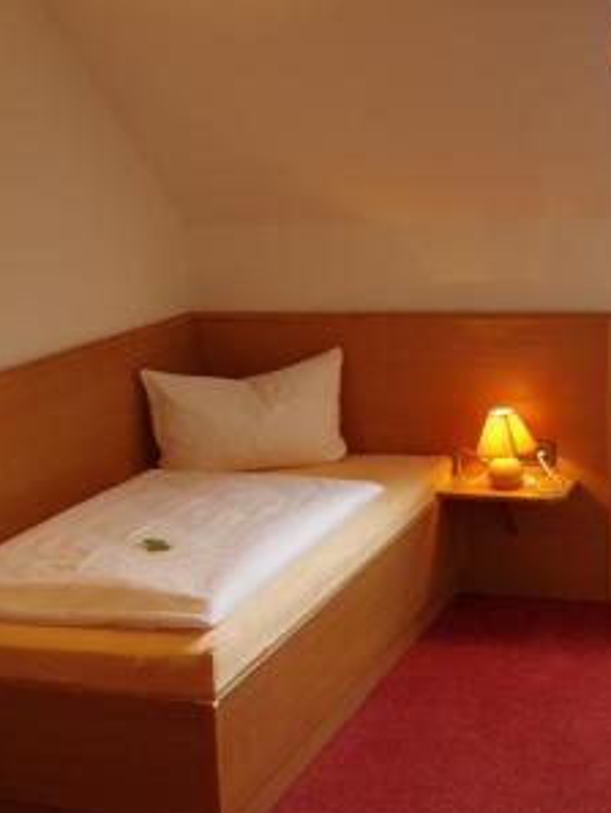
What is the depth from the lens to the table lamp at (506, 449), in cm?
428.1
